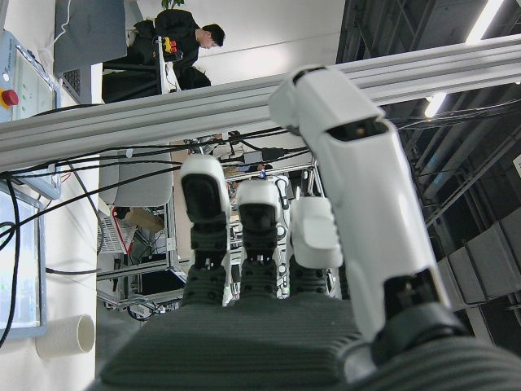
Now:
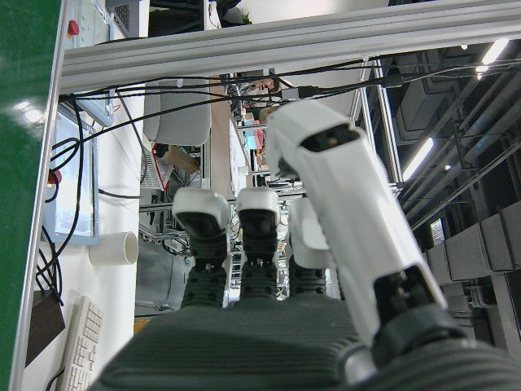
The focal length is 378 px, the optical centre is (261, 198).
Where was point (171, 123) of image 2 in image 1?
[130, 185]
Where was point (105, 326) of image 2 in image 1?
out of view
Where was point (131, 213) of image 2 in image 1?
[87, 290]
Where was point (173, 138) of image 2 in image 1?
[134, 200]
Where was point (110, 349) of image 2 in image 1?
out of view
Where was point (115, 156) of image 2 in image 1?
[66, 229]
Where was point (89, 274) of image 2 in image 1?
[36, 371]
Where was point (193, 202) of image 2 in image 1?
moved
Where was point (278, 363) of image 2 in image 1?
on the gripper
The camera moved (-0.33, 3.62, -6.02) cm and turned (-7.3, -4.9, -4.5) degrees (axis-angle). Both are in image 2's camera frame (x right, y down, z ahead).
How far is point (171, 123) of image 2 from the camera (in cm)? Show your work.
In image 1: (130, 185)
Lens distortion: small
With the camera's turn undone = (130, 185) rotated by (7.3, 4.9, 4.5) degrees = (167, 128)
Disparity in y = 128 - 123 = 5 px, too small to triangulate
Estimated depth ≈ 182.6 cm
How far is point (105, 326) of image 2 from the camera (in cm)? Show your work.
In image 1: out of view, so can't triangulate
Estimated depth ≈ 98.2 cm
